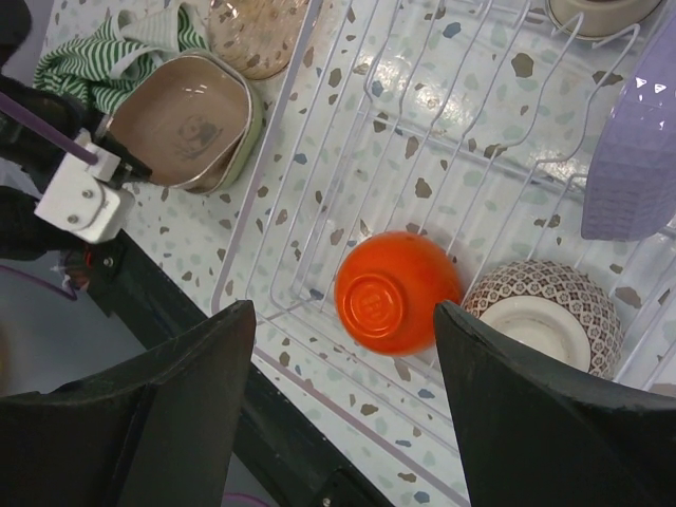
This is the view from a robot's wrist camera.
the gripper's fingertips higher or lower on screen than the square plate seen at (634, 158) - Lower.
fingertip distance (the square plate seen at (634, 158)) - 0.152m.
